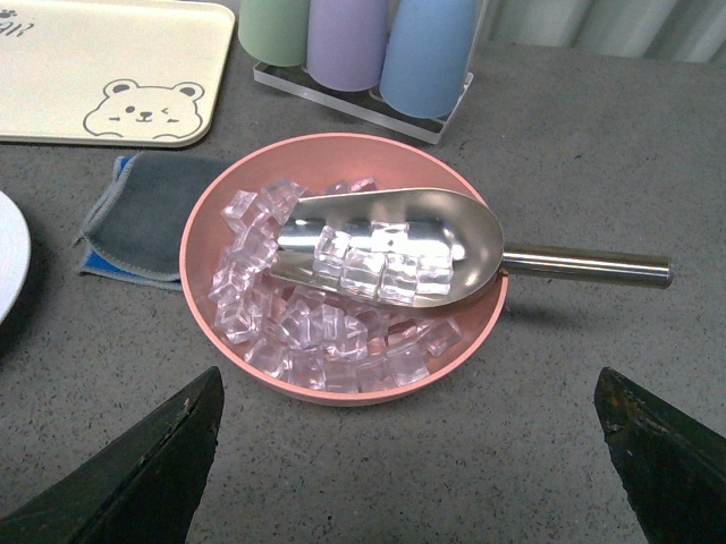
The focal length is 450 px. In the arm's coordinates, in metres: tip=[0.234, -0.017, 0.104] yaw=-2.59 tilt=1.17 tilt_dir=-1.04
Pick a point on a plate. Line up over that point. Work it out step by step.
Plate: at (14, 227)
Spot straight below the gripper: (353, 527)
Offset right in the image ≈ -0.262 m
Offset up in the image ≈ 0.186 m
Image right, in the arm's axes = (cos(yaw), sin(yaw)) = (cos(-2.59), sin(-2.59)) = (-0.852, -0.524)
Image up, in the arm's axes = (-sin(yaw), cos(yaw)) = (0.524, -0.852)
Move = offset right × image right + offset up × image up = -0.262 × (-0.852, -0.524) + 0.186 × (0.524, -0.852) = (0.321, -0.021) m
Goal = tip + move = (0.234, -0.017) + (0.321, -0.021) = (0.555, -0.038) m
Length of the move = √(0.321² + (-0.021)²) = 0.322 m
Lined up already (within 0.02 m)? 0.322 ≥ 0.02, so no
